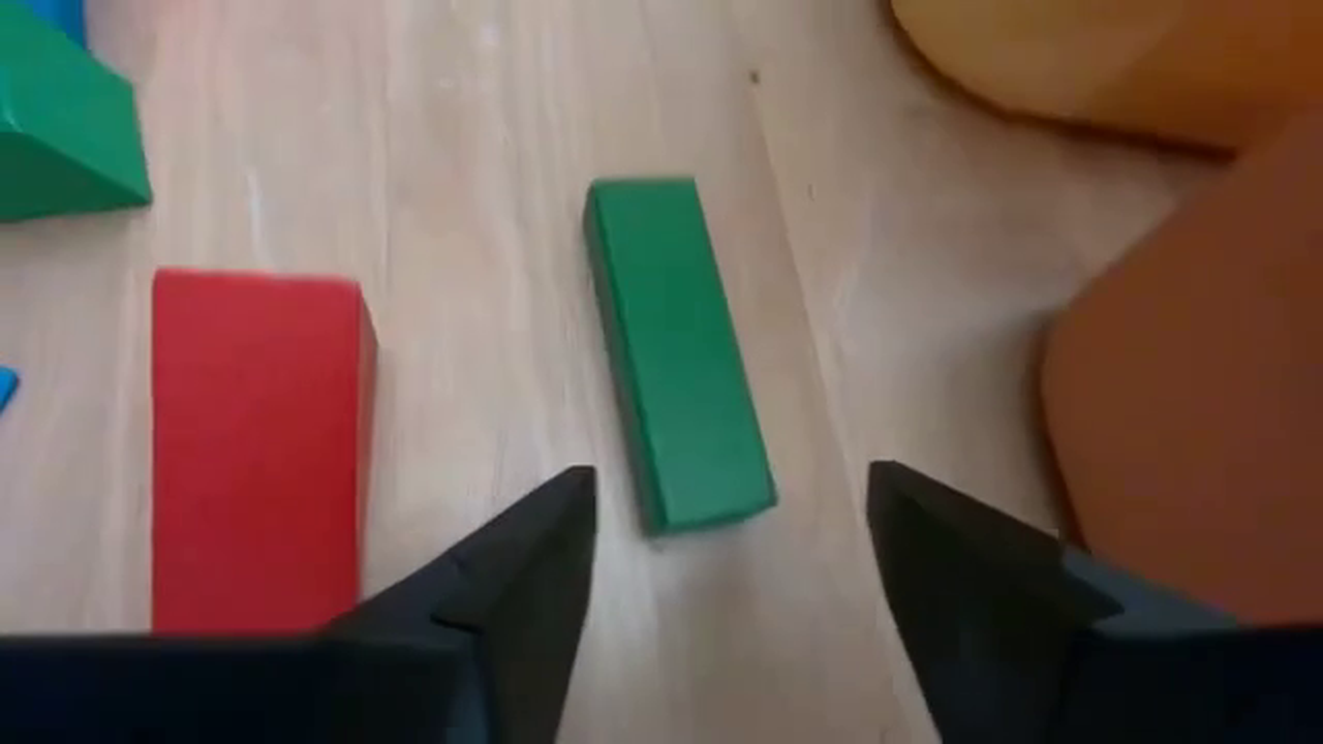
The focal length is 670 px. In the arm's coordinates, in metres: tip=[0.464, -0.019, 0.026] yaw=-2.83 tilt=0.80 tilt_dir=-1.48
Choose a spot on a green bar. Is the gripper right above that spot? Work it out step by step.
Green bar: pixel (705, 486)
Where the gripper would land: (705, 506)
Offset right in the image ≈ 0.000 m
Offset up in the image ≈ 0.004 m
Image right, in the arm's axes = (cos(yaw), sin(yaw)) = (cos(-2.83), sin(-2.83)) = (-0.952, -0.307)
Image up, in the arm's axes = (-sin(yaw), cos(yaw)) = (0.307, -0.952)
Move = offset right × image right + offset up × image up = 0.000 × (-0.952, -0.307) + 0.004 × (0.307, -0.952) = (0.001, -0.004) m
Target = tip + move = (0.464, -0.019) + (0.001, -0.004) = (0.465, -0.023) m
Length of the move = √(0.001² + (-0.004)²) = 0.004 m
Lined up (within 0.02 m)? 0.004 < 0.02, so yes
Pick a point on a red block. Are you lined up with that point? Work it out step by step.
Red block: pixel (263, 342)
Where the gripper would land: (705, 506)
Offset right in the image ≈ -0.075 m
Offset up in the image ≈ 0.020 m
Image right, in the arm's axes = (cos(yaw), sin(yaw)) = (cos(-2.83), sin(-2.83)) = (-0.952, -0.307)
Image up, in the arm's axes = (-sin(yaw), cos(yaw)) = (0.307, -0.952)
Move = offset right × image right + offset up × image up = -0.075 × (-0.952, -0.307) + 0.020 × (0.307, -0.952) = (0.078, 0.004) m
Target = tip + move = (0.464, -0.019) + (0.078, 0.004) = (0.542, -0.015) m
Length of the move = √(0.078² + 0.004²) = 0.078 m
Lined up (within 0.02 m)? 0.078 ≥ 0.02, so no
